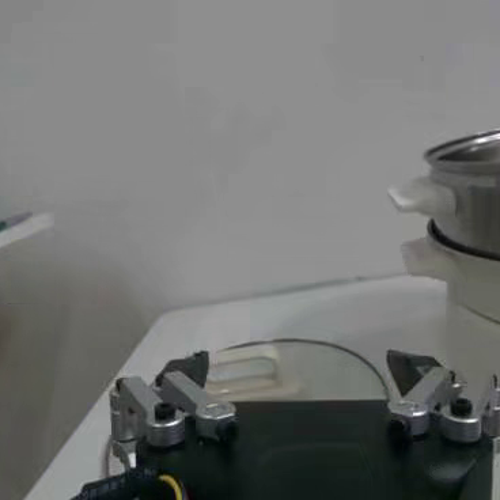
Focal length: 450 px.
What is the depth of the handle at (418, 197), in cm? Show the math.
True size ≈ 5.5 cm
Edges: (390, 197), (454, 197)
Size in pixels = 454 − 390 = 64 px
Distance from the camera = focal length × true size ÷ size in pixels = 450 × 5.5 ÷ 64 = 38.7 cm
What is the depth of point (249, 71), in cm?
66.5
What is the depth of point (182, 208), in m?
0.736
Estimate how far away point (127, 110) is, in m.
0.698
